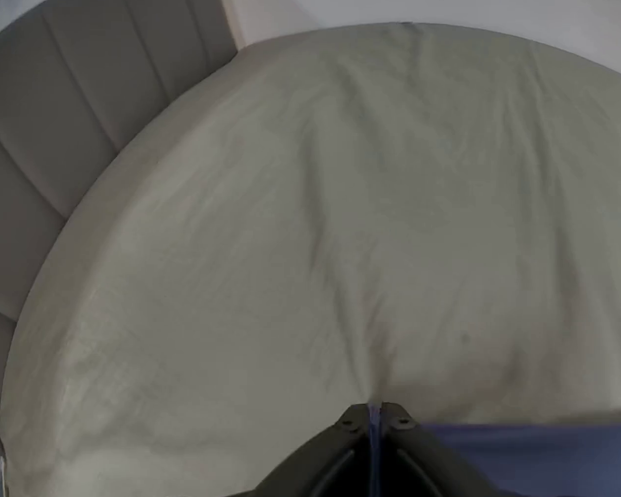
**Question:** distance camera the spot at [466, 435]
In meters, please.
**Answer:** It's 0.083 m away.

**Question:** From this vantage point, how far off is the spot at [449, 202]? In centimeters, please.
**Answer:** The depth is 15.1 cm.

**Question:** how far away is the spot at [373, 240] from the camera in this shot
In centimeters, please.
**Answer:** It's about 14.8 cm away.

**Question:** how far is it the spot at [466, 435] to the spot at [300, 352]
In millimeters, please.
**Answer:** That's roughly 82 mm.

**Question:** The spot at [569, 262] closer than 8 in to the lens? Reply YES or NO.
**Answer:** YES

